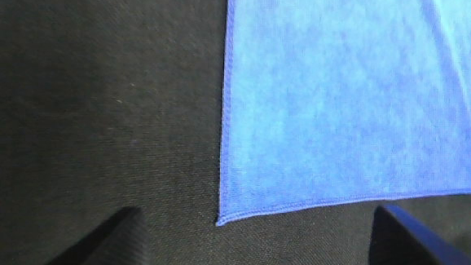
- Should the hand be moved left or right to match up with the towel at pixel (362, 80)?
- Right
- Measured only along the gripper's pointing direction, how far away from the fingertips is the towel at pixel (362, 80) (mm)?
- 217 millimetres
